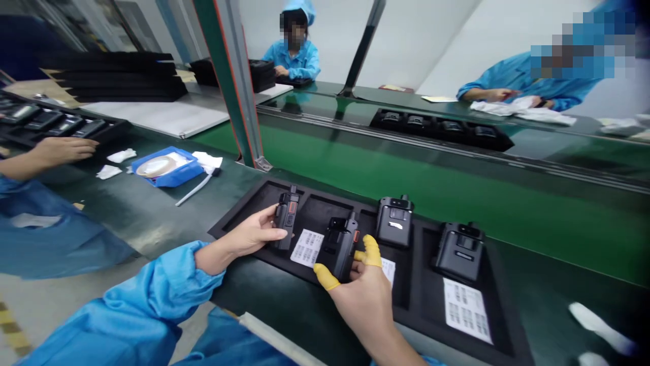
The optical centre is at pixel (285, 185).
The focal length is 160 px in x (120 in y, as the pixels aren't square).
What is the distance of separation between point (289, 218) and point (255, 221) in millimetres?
64

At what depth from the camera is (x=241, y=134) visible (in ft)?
1.287

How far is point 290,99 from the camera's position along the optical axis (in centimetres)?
153.5

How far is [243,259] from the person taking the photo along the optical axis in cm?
31.2

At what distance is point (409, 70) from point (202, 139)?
265.4cm

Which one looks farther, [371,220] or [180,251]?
[371,220]

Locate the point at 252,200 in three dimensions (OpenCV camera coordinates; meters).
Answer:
(-0.077, 0.046, 0.387)

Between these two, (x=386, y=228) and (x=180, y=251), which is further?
(x=386, y=228)

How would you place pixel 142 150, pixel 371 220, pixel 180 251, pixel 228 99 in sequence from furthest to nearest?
pixel 142 150
pixel 371 220
pixel 228 99
pixel 180 251

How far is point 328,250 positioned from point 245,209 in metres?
0.203

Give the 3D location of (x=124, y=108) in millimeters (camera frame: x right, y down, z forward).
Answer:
(-719, -454, 729)

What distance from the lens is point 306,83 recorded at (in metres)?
1.105

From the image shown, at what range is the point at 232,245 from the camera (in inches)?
9.71

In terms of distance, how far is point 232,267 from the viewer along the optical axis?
0.308 metres

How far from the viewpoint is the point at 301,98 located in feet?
5.209

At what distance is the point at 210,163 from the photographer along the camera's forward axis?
19.50 inches

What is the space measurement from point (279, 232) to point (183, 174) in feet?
1.145

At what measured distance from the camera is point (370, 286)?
19.7cm

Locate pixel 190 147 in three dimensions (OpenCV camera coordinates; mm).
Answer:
(-339, -181, 587)

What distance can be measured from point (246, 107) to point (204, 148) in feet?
1.084

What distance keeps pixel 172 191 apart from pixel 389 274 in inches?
21.52

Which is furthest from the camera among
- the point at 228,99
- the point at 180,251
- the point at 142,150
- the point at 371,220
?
the point at 142,150
